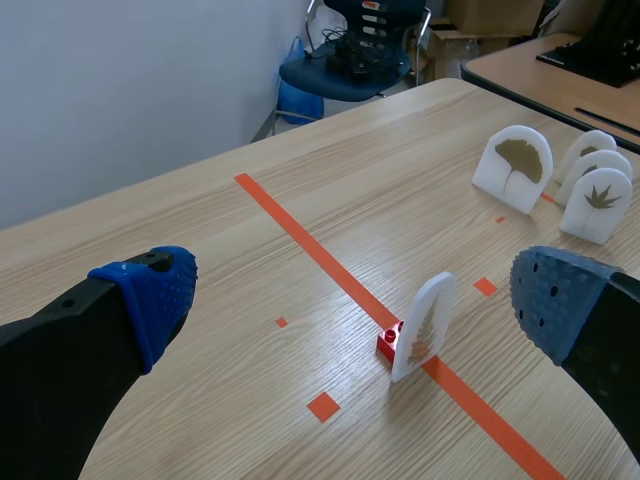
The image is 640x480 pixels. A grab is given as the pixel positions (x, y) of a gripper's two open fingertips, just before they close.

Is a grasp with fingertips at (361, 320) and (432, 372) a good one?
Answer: No

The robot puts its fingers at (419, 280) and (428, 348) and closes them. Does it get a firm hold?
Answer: Yes

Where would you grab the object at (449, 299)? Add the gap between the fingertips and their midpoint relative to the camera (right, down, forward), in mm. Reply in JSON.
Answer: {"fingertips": [[380, 331], [473, 288]], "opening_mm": 87, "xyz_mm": [79, 46, 293]}

